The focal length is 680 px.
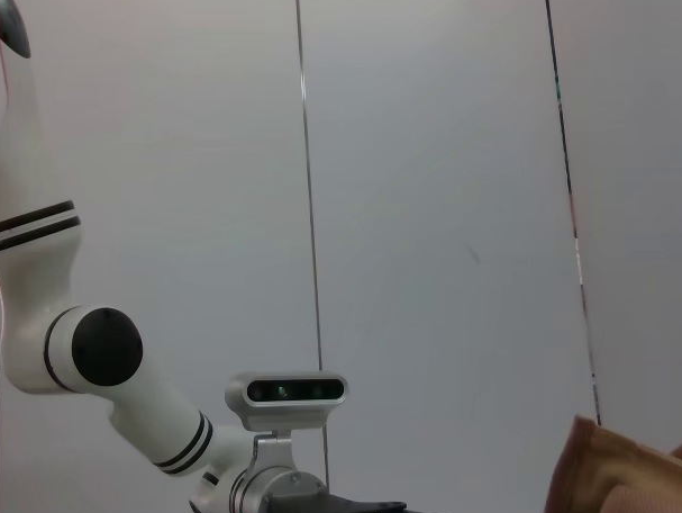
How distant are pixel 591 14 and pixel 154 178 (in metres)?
0.64

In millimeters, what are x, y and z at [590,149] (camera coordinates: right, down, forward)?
(350, -151, 960)

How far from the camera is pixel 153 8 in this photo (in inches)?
36.79

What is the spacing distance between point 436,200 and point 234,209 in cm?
28.8

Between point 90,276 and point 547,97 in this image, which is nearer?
point 90,276

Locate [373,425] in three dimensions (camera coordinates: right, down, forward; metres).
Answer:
(0.044, 0.227, 0.911)

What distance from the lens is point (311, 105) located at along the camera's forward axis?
963 millimetres

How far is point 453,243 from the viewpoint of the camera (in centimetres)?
97.2

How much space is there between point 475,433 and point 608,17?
0.59m

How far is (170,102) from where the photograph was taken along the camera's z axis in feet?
3.01

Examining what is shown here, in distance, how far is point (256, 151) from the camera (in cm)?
93.4

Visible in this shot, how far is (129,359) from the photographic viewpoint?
51.7cm

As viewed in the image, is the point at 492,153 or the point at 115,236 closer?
the point at 115,236

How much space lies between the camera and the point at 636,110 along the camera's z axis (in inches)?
34.36

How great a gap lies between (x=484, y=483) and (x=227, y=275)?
1.466 ft

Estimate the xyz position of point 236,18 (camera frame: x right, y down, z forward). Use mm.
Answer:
(-146, -331, 957)

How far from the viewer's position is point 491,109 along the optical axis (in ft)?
3.33

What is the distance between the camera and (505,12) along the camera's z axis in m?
1.04

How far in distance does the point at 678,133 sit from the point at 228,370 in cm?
61.9

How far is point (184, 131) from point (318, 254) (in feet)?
0.80
